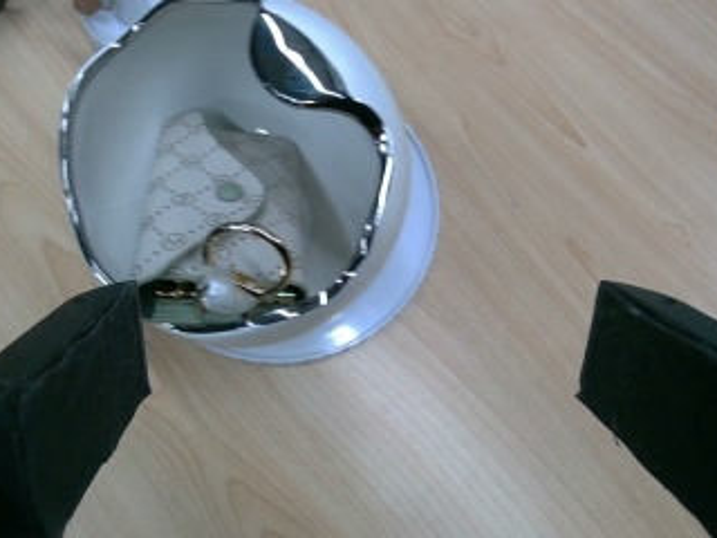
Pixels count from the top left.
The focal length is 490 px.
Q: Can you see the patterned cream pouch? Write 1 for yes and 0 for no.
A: 1
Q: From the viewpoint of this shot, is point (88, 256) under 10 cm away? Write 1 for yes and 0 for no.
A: 0
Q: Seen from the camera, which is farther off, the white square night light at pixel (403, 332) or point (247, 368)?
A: not found
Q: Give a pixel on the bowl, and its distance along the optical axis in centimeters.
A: (117, 158), 20 cm
